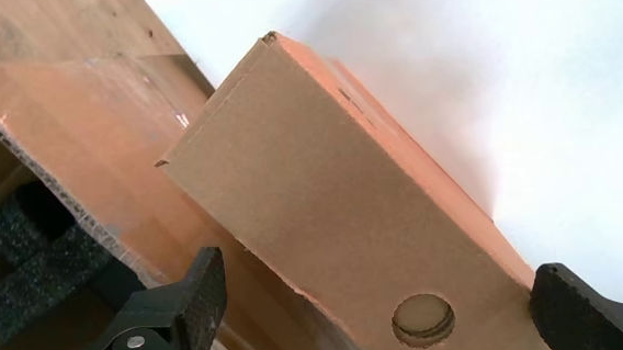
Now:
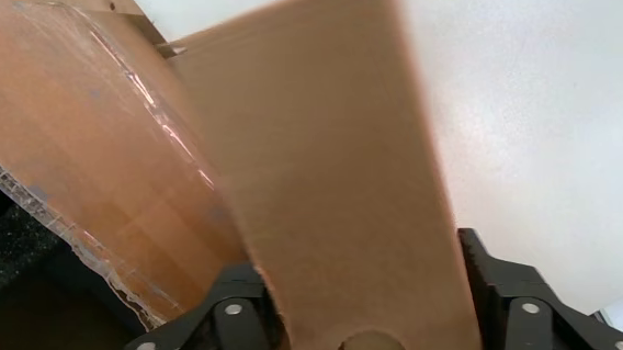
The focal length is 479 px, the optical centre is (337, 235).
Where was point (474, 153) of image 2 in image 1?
[492, 179]
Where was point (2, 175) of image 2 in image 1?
[84, 215]
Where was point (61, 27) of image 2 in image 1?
[122, 77]
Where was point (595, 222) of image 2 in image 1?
[609, 244]
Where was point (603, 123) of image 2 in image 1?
[616, 151]
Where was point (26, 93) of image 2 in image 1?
[99, 142]
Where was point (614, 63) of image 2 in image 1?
out of view
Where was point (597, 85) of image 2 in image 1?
[609, 115]
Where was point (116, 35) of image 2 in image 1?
[165, 78]
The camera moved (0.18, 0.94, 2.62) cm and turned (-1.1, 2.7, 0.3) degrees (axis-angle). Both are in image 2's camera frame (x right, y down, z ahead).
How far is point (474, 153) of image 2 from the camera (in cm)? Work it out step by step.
In image 1: (492, 179)
Lens distortion: small
Corrected for the turn = (492, 179) rotated by (1.1, -2.7, -0.3) degrees = (467, 170)
Shift in y = 170 - 153 = 17 px
Pixels from centre = 170 - 235 = -65 px
Depth = (focal length * move down - pixels from centre * move ahead) / shift = (479 * 0.94 - (-65) * 2.62) / 17 = (450.26 - (-170.3)) / 17 = 620.56 / 17 = 36.5 cm
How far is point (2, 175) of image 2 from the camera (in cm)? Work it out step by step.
In image 1: (84, 215)
Lens distortion: small
Corrected for the turn = (84, 215) rotated by (1.1, -2.7, -0.3) degrees = (54, 207)
Shift in x = 54 - 2 = 52 px
Pixels from centre = 54 - 337 = -283 px
Depth = (focal length * move right - pixels from centre * move ahead) / shift = (479 * 0.18 - (-283) * 2.62) / 52 = (86.22 - (-741.46)) / 52 = 827.68 / 52 = 15.9 cm
